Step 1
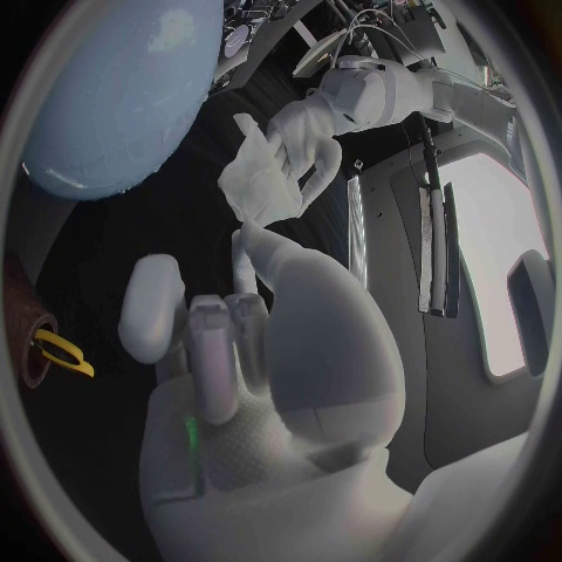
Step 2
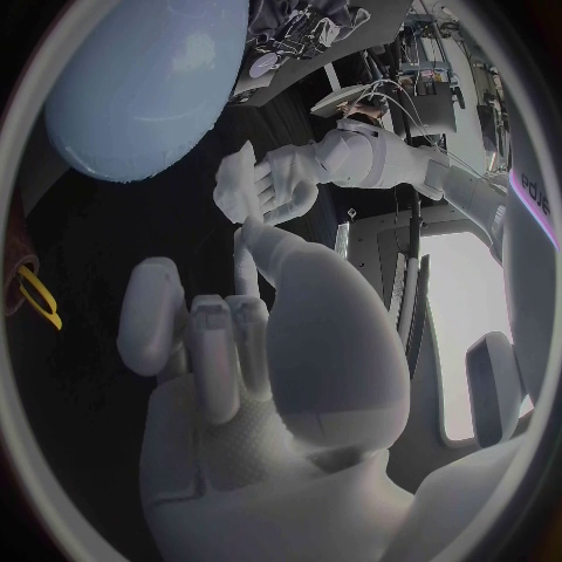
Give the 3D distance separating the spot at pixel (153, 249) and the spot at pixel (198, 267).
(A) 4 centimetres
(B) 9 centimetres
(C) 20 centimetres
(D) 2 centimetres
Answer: (C) 20 centimetres
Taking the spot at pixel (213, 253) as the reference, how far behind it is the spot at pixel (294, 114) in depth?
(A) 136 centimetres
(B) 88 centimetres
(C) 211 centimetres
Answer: (B) 88 centimetres
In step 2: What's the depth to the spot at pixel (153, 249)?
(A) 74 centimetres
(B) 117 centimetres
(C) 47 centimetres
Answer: (C) 47 centimetres
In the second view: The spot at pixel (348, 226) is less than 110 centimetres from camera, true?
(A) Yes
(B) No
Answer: (B) No
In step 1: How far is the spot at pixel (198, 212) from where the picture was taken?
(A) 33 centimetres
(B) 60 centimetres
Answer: (B) 60 centimetres
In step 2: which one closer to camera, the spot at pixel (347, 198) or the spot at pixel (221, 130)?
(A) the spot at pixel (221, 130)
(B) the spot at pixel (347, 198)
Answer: (A) the spot at pixel (221, 130)
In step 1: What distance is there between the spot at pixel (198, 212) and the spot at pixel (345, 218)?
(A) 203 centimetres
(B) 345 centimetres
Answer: (A) 203 centimetres
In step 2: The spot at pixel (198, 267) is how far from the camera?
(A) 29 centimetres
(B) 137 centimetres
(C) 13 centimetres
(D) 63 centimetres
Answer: (D) 63 centimetres
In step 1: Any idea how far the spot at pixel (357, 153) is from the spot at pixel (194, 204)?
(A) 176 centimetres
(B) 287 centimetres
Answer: (B) 287 centimetres
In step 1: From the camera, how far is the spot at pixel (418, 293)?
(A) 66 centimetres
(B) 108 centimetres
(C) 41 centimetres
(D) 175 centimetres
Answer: (B) 108 centimetres
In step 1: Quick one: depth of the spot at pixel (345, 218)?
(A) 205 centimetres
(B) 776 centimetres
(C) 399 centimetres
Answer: (A) 205 centimetres
